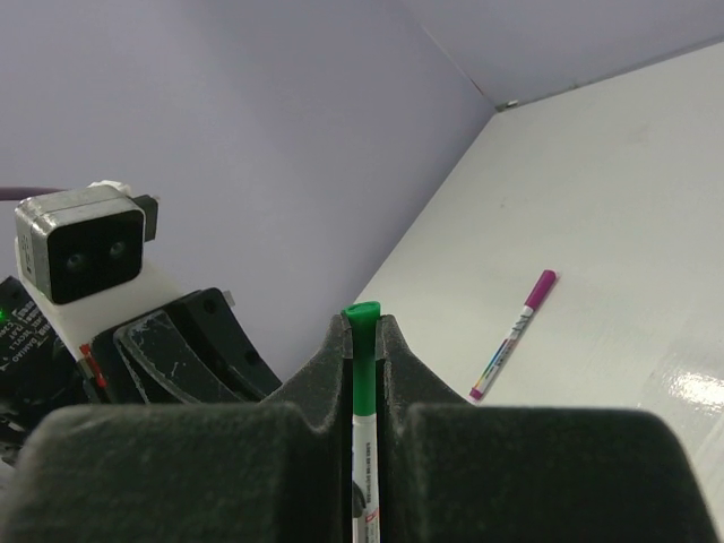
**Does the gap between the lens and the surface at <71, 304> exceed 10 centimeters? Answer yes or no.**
Yes

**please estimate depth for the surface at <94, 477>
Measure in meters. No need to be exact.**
0.03 meters from the camera.

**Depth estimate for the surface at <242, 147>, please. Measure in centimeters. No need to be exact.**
About 72 centimeters from the camera.

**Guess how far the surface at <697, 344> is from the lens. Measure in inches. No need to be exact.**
It's about 11 inches away.

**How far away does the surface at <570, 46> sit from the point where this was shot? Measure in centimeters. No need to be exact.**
The surface at <570, 46> sits about 62 centimeters away.

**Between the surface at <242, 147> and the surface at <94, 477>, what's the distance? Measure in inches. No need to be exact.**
30 inches or so.

